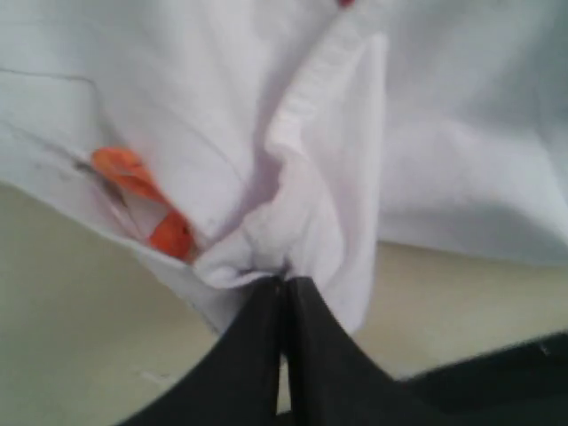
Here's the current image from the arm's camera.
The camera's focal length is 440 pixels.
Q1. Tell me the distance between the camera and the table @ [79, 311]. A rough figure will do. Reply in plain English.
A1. 27 cm from the camera.

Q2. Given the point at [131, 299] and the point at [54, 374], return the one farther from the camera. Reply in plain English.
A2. That's the point at [54, 374].

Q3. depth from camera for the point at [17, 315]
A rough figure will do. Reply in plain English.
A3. Roughly 28 cm from the viewpoint.

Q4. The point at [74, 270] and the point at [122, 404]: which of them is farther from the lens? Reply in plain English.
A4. I'd go with the point at [122, 404].

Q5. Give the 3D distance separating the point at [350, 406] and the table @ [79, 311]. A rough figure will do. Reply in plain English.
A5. Best guess: 25 cm.

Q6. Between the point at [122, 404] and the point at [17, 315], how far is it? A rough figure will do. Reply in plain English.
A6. Straight line: 9 cm.

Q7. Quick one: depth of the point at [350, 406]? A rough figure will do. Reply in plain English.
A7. Roughly 6 cm from the viewpoint.

